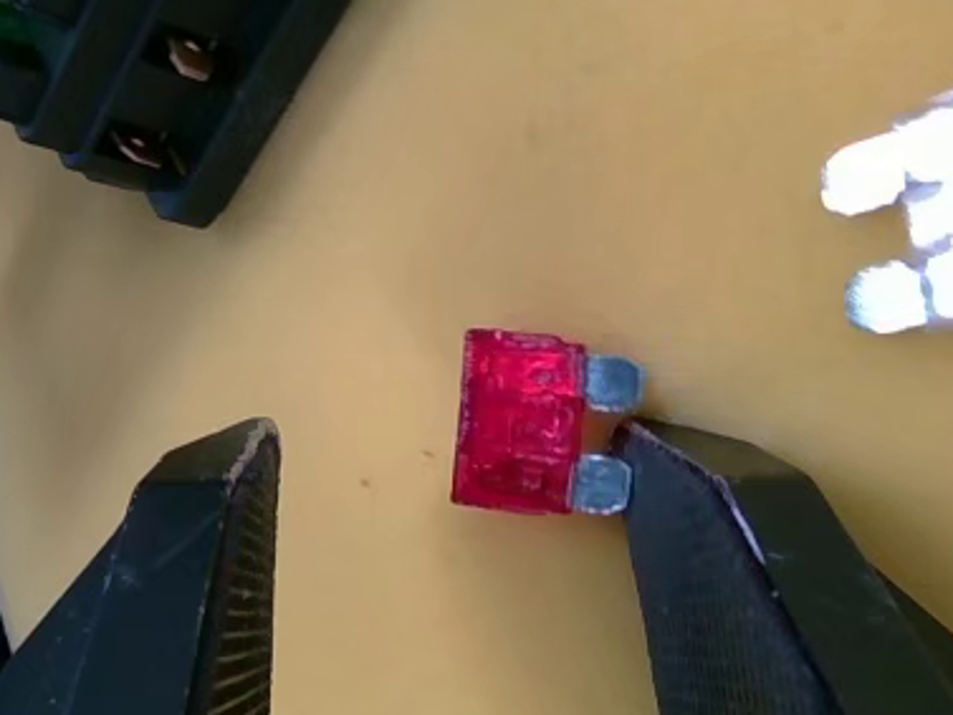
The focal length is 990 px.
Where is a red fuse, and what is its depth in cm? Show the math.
Location: (529, 387)
Endpoints: (540, 512), (556, 338)
Size in pixels = √((556 − 540)² + (512 − 338)²) = 175 px
Real size ≈ 1.7 cm
Distance from the camera = focal length × real size / size in pixels = 990 × 1.7 / 175 = 9.6 cm
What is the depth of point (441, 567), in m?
0.11
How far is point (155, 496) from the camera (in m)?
0.08
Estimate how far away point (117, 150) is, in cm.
14.0
